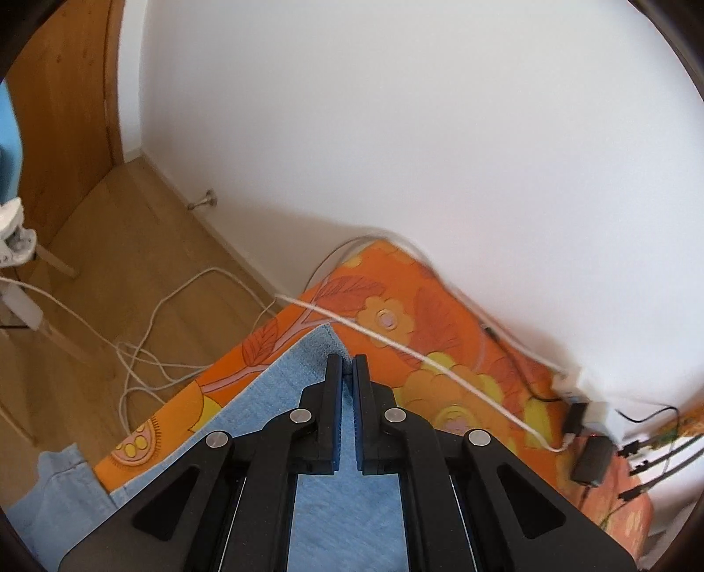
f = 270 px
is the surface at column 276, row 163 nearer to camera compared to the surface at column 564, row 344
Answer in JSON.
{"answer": false}
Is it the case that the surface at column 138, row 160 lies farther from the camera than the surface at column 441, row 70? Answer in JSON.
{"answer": true}
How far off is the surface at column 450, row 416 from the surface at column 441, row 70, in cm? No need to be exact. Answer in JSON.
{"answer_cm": 35}
